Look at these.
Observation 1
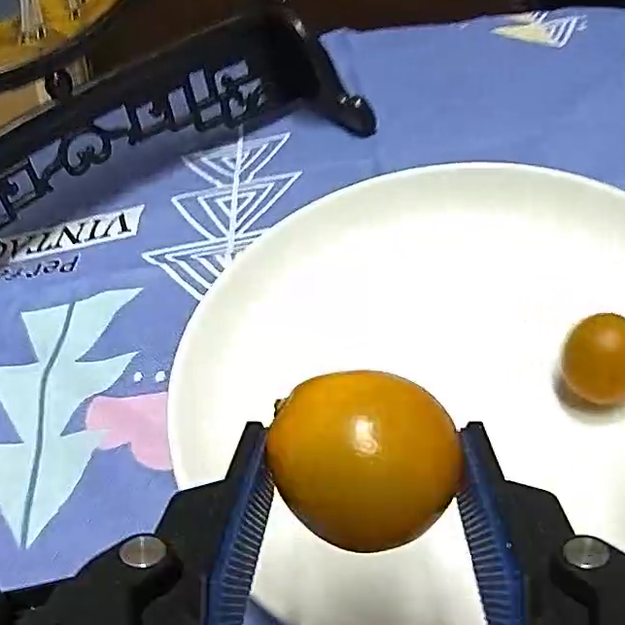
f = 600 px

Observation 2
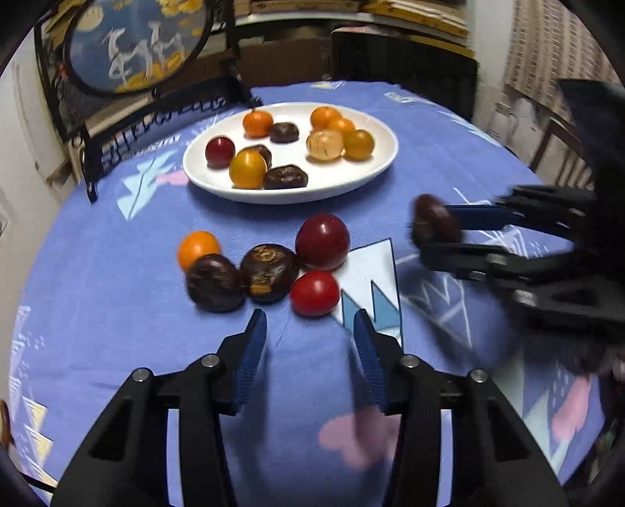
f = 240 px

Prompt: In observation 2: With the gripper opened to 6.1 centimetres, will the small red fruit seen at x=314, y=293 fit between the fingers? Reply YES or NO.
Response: YES

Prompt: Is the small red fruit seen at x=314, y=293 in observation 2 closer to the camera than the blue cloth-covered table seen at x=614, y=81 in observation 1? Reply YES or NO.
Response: YES

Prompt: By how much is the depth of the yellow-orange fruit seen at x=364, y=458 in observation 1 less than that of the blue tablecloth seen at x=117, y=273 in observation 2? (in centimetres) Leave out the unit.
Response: 8.1

